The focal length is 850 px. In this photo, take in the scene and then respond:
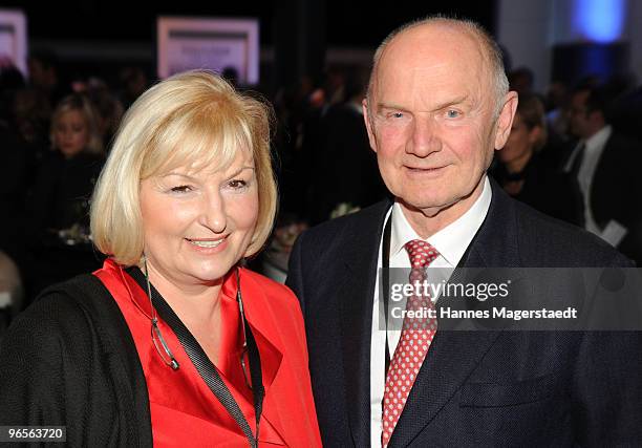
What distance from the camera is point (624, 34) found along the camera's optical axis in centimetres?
1134

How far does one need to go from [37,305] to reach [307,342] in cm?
73

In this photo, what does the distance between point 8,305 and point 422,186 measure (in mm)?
2363

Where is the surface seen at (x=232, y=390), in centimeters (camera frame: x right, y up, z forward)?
(-21, -39, 196)

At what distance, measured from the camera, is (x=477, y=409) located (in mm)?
1837

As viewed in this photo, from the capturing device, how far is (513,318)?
1924mm

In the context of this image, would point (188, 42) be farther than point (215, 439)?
Yes

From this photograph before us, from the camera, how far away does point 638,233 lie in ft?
16.1

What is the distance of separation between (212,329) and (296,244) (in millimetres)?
383

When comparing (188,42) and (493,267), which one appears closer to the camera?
(493,267)

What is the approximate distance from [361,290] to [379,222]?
0.65ft

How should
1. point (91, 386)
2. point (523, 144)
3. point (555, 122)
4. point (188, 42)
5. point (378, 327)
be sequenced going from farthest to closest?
1. point (188, 42)
2. point (555, 122)
3. point (523, 144)
4. point (378, 327)
5. point (91, 386)

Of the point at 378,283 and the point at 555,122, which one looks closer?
the point at 378,283

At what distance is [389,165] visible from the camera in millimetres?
1980

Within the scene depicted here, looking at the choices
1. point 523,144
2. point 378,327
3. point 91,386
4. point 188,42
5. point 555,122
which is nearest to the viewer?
point 91,386

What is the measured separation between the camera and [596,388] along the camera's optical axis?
183cm

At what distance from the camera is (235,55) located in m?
10.4

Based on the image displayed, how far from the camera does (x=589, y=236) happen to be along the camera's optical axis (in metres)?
1.95

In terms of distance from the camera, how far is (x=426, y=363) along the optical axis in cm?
188

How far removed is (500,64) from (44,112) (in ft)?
21.2

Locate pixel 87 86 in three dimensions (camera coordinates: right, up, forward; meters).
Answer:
(-2.52, 1.48, 9.14)

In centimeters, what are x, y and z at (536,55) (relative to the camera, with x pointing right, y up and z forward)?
(318, 249, 1249)

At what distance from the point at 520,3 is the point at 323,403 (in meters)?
11.2
